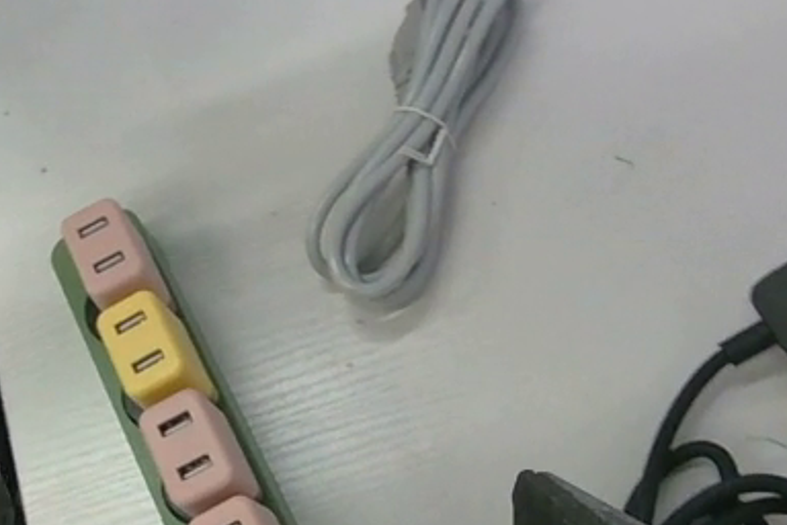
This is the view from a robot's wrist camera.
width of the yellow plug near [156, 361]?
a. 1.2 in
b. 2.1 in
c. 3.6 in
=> a.
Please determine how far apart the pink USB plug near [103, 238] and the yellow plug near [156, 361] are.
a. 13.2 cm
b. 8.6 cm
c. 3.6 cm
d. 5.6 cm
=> d.
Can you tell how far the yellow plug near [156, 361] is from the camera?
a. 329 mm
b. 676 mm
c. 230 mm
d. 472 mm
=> a.
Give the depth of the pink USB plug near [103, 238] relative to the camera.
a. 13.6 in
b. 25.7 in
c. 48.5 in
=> a.
